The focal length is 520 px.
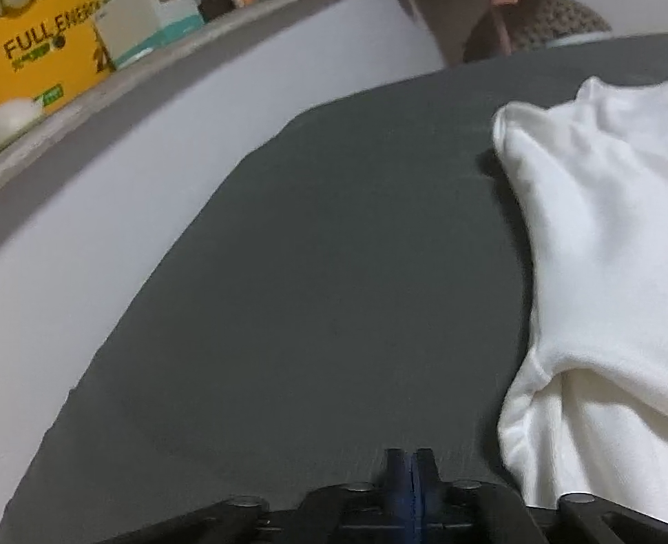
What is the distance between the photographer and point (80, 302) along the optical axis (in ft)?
1.168

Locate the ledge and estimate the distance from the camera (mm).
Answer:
(81, 100), 352 mm

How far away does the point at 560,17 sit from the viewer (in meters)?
1.381

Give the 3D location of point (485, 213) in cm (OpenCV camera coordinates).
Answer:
(8.2, -3.3, 27.6)

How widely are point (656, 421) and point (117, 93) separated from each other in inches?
16.58

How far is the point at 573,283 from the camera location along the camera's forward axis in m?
0.196

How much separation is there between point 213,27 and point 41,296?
33.2 cm

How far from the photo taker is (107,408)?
283 millimetres

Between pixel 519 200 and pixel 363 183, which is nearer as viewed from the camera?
pixel 519 200

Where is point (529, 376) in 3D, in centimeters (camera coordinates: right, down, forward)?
(6.5, 3.4, 16.2)

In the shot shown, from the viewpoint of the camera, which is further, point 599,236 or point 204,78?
point 204,78

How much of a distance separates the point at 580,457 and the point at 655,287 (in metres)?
0.082

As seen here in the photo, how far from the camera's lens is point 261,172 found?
49.0 cm

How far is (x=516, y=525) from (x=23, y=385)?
0.333m

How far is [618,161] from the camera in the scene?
0.818 ft

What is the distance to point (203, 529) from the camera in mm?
83

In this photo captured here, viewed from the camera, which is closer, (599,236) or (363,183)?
(599,236)

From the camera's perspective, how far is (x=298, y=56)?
704mm

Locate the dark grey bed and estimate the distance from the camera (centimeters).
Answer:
(322, 286), 28.4 centimeters

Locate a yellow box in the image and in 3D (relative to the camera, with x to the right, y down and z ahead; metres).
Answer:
(29, 55), at (-0.512, -0.371, 0.699)
